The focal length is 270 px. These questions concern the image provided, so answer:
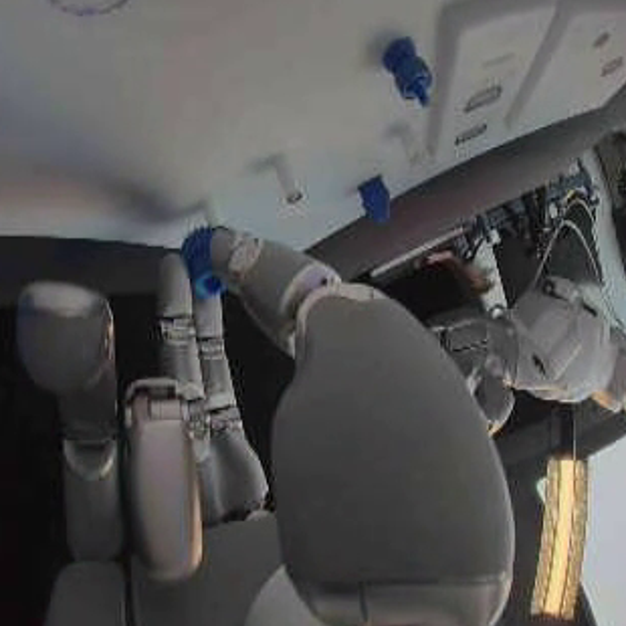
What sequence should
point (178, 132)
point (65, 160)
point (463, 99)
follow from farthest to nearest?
point (463, 99)
point (178, 132)
point (65, 160)

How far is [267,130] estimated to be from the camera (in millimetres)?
108

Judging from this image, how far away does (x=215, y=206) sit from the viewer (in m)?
0.142

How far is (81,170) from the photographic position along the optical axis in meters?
0.070

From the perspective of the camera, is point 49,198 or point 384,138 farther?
point 384,138

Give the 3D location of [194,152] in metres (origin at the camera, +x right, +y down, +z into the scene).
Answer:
(-0.046, -0.054, 0.098)

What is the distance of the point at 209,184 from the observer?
0.402 ft

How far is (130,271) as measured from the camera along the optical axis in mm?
159

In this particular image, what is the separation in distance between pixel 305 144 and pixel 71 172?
0.104 meters

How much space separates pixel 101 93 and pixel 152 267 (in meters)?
0.135

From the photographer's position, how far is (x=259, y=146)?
0.115m

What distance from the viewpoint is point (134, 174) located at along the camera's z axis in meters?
0.089

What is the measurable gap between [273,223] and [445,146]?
13.4cm

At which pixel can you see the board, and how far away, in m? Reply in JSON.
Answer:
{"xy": [257, 55], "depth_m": 0.073}

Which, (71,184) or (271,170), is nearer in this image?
(71,184)

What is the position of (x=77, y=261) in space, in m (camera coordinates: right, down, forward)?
(-0.130, -0.028, 0.116)

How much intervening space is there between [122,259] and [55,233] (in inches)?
2.29

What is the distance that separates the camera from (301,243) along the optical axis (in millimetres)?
265
